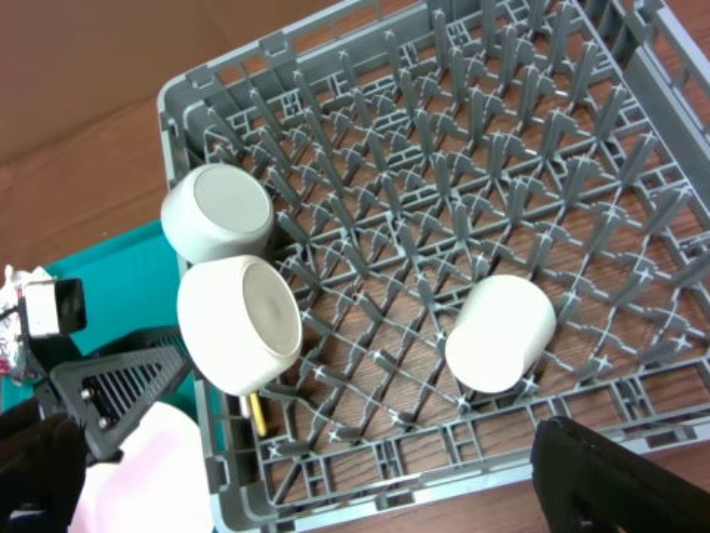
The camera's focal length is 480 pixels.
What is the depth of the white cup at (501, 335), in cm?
34.8
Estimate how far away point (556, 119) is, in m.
0.416
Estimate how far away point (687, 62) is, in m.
0.391
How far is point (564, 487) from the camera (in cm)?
8.4
